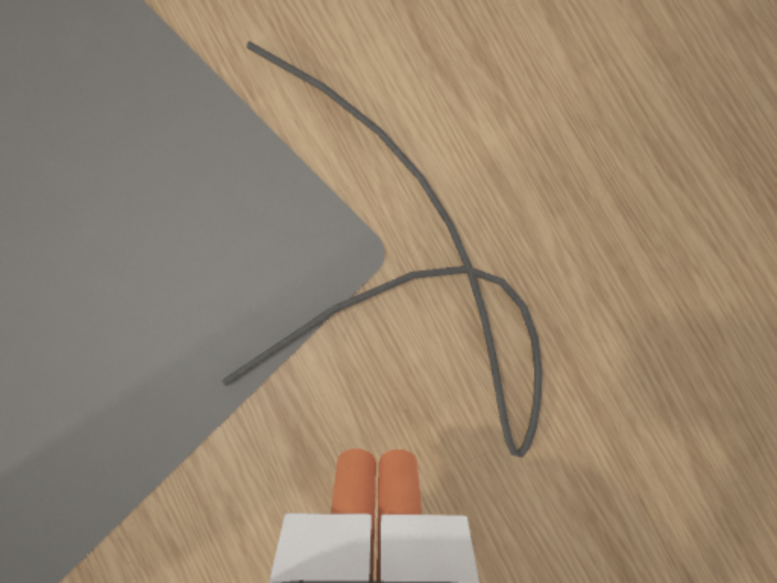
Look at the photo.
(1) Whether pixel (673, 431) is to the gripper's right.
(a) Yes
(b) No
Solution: (a) Yes
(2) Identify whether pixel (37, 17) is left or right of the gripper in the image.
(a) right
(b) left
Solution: (b) left
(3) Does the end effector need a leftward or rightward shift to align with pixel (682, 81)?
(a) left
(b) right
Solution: (b) right
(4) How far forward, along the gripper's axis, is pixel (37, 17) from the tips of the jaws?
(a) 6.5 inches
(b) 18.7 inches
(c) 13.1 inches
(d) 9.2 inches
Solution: (a) 6.5 inches
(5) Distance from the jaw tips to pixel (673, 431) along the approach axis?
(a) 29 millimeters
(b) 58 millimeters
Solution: (b) 58 millimeters
